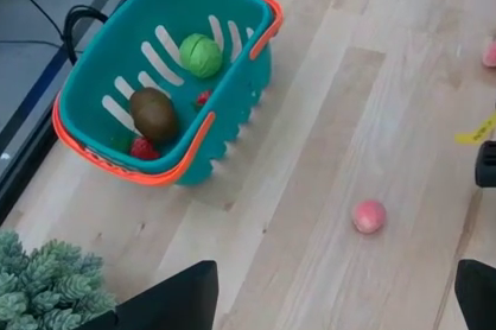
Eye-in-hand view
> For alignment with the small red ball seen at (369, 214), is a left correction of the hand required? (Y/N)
N
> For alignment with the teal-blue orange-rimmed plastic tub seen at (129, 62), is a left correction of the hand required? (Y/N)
Y
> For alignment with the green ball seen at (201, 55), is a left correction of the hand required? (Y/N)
Y
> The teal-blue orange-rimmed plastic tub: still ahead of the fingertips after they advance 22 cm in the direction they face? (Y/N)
Y
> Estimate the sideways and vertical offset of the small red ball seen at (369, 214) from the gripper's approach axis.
Go 5.1 cm right and 7.3 cm down.
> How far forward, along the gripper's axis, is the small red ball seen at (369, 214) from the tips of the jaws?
25.6 cm forward.
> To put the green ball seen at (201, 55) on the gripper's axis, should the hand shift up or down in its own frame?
Move the gripper up.
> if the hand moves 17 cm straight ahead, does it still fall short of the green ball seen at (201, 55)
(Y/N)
Y
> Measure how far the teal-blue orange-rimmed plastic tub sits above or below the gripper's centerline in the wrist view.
Move 6.9 cm up.
